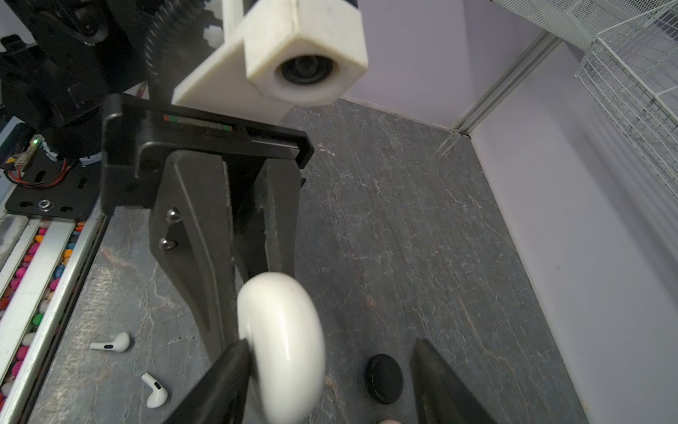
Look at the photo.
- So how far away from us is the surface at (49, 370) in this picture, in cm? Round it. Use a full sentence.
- The distance from the camera to the surface at (49, 370) is 25 cm.
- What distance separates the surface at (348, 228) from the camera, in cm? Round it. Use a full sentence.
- The range from the camera to the surface at (348, 228) is 45 cm.
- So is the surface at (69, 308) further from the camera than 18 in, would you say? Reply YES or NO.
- NO.
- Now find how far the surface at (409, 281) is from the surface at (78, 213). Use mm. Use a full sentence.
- As the crow flies, the surface at (78, 213) to the surface at (409, 281) is 444 mm.
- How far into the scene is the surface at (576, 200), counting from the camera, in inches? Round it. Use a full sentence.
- From the lens, the surface at (576, 200) is about 21 in away.
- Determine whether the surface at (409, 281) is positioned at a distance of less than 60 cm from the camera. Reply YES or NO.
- YES.
